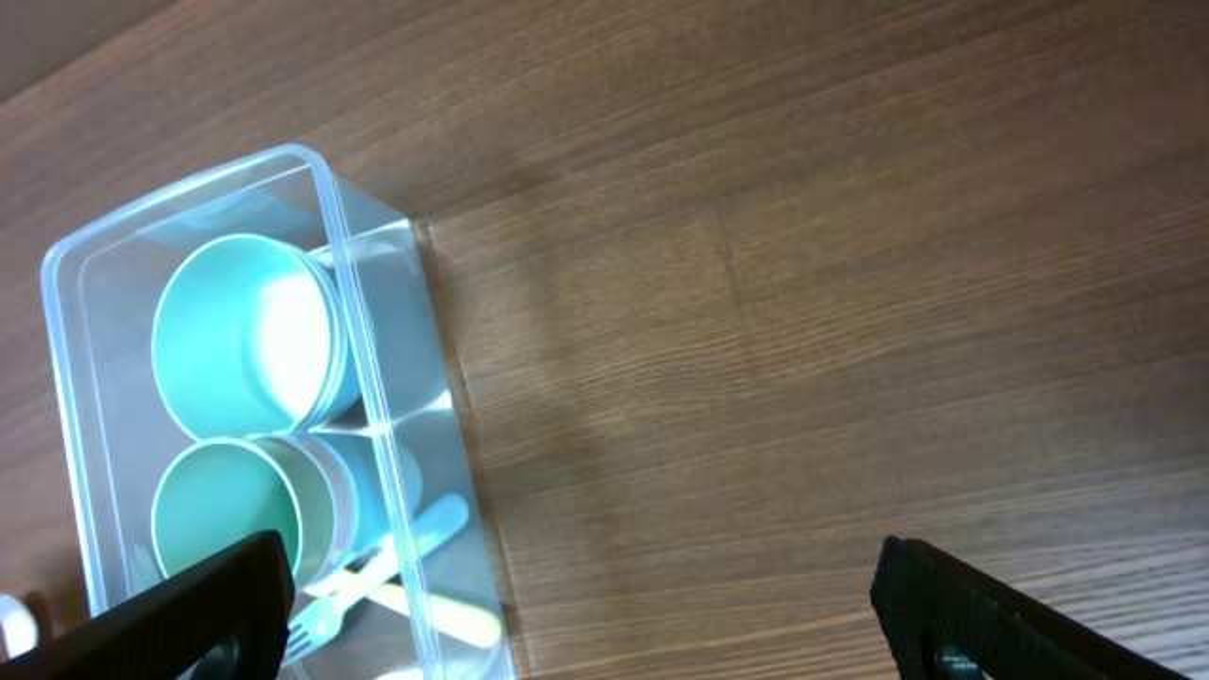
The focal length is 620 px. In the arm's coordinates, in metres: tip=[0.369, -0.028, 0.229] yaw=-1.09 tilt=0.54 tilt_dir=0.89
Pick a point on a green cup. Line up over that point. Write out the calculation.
Green cup: at (240, 488)
Where the gripper would land: (703, 429)
Error right in the image ≈ -0.209 m
Error up in the image ≈ -0.026 m
Image right, in the arm's axes = (cos(yaw), sin(yaw)) = (cos(-1.09), sin(-1.09)) = (0.462, -0.887)
Image up, in the arm's axes = (-sin(yaw), cos(yaw)) = (0.887, 0.462)
Move = error right * image right + error up * image up = -0.209 * (0.462, -0.887) + (-0.026) * (0.887, 0.462) = (-0.120, 0.173) m
Goal = tip + move = (0.369, -0.028) + (-0.120, 0.173) = (0.249, 0.145) m
Distance to move = sqrt((-0.120)^2 + 0.173^2) = 0.211 m
Lined up before the move (within 0.02 m)? 0.211 >= 0.02, so no
